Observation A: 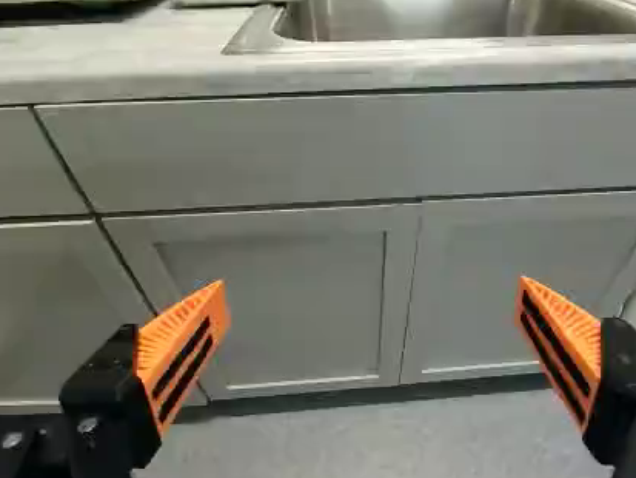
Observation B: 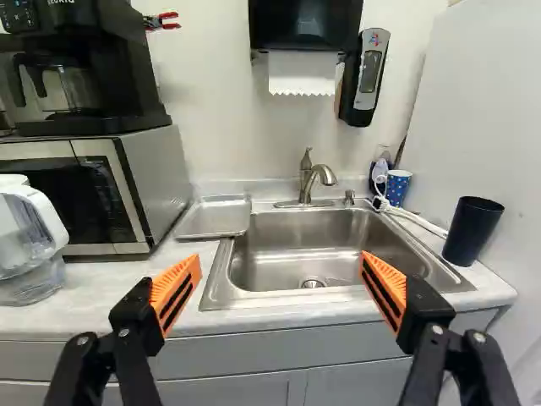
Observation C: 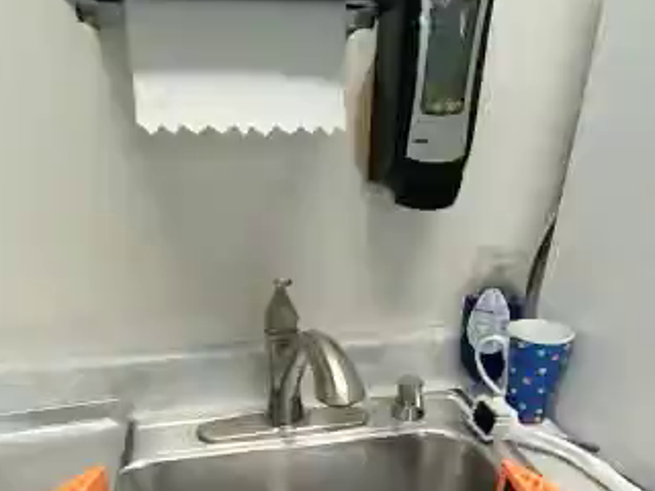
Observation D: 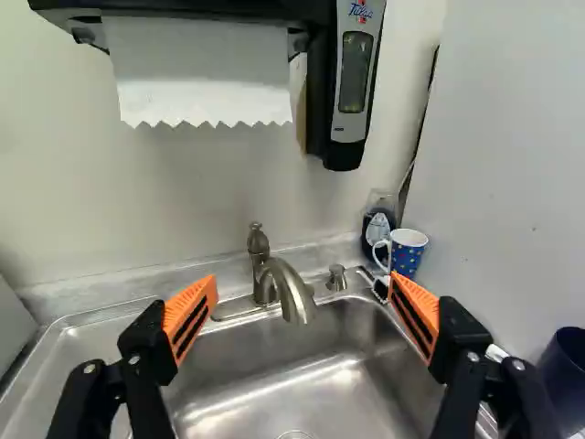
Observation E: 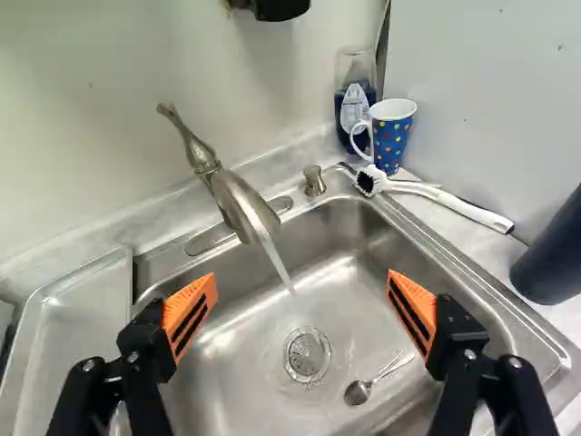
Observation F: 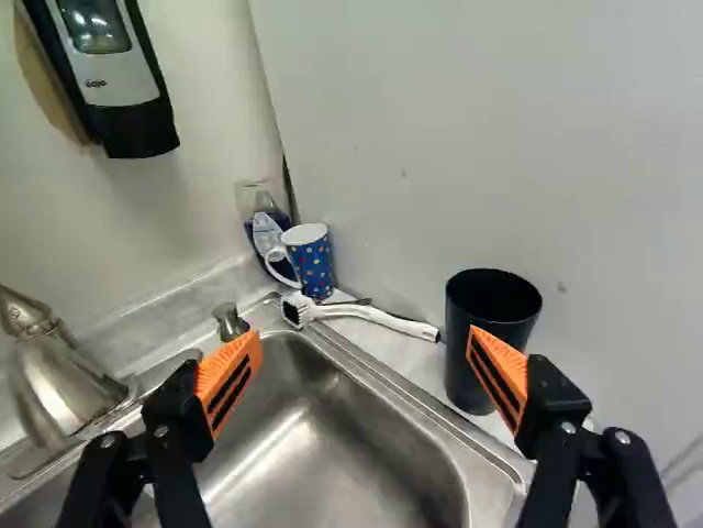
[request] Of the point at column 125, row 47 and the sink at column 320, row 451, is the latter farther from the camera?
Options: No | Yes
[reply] Yes
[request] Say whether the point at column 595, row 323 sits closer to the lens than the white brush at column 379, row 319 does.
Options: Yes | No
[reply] Yes
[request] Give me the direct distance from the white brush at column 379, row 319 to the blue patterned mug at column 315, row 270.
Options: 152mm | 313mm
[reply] 152mm
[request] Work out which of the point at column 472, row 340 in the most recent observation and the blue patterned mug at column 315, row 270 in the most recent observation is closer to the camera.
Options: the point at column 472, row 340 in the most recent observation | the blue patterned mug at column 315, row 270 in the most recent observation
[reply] the point at column 472, row 340 in the most recent observation
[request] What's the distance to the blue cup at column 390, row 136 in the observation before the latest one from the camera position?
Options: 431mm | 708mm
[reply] 431mm
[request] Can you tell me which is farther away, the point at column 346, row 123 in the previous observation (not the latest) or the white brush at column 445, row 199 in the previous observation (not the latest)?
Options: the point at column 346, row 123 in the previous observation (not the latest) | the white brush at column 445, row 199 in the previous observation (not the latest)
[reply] the point at column 346, row 123 in the previous observation (not the latest)
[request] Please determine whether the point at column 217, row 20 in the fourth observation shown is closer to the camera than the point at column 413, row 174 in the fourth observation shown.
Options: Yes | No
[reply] Yes
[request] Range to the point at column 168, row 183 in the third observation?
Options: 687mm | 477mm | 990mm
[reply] 687mm
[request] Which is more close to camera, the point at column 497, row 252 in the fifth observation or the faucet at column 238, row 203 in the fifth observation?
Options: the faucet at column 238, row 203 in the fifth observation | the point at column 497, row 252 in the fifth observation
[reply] the faucet at column 238, row 203 in the fifth observation
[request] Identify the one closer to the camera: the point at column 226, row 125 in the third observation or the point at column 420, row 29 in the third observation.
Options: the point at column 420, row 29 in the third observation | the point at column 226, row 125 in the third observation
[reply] the point at column 226, row 125 in the third observation
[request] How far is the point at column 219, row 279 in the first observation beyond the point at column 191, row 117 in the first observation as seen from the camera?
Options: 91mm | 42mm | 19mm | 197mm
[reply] 197mm
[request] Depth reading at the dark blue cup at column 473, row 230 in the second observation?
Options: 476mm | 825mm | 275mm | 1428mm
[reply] 476mm
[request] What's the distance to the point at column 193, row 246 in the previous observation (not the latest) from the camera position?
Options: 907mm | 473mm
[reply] 473mm
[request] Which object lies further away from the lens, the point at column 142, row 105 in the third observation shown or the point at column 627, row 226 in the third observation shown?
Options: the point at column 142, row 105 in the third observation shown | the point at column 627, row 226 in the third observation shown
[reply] the point at column 627, row 226 in the third observation shown
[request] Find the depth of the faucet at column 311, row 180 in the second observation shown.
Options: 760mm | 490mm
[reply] 760mm
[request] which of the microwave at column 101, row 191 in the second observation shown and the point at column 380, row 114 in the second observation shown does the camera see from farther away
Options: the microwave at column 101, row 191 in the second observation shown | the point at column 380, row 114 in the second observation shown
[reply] the point at column 380, row 114 in the second observation shown
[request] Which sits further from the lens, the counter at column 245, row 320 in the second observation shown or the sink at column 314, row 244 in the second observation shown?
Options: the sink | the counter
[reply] the sink
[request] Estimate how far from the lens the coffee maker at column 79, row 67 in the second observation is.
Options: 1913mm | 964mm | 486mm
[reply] 486mm
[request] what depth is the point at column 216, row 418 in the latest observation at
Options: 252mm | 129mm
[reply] 129mm
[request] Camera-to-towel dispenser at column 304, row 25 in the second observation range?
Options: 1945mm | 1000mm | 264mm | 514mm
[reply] 514mm
